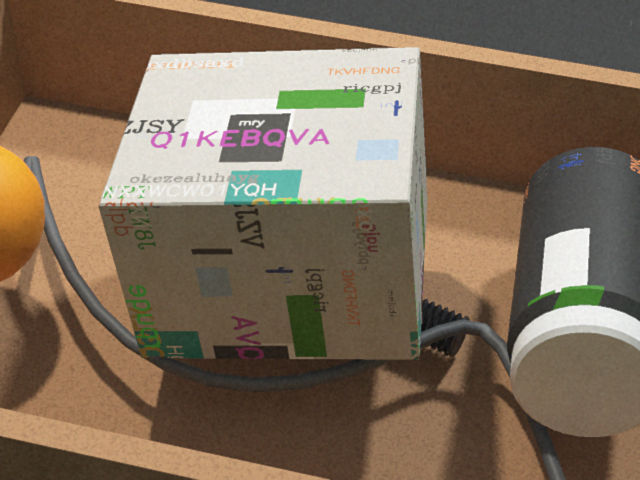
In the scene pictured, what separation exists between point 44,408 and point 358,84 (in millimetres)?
189

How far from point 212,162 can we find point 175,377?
0.116 metres

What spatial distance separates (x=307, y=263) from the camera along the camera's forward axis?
45.6cm

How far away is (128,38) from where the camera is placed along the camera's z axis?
2.007 ft

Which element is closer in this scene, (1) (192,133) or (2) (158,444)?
(2) (158,444)

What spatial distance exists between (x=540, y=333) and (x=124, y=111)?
28.5 cm

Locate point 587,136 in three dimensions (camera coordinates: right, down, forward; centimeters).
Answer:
(12.8, -5.0, 58.9)

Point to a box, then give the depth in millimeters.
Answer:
(273,205), 439 millimeters

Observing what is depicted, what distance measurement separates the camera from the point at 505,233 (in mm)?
597

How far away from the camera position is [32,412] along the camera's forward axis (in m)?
0.516

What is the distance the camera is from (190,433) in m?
0.511

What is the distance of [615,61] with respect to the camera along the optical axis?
0.698 meters

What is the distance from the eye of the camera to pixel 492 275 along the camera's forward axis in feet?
1.895

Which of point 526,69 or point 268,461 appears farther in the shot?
point 526,69

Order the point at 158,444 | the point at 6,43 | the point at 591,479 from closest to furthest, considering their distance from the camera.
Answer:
the point at 158,444 → the point at 591,479 → the point at 6,43

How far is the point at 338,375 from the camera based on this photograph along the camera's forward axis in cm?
49.8

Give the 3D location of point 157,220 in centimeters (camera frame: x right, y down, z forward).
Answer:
(-5.9, -0.7, 44.9)

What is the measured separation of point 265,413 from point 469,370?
0.302 ft
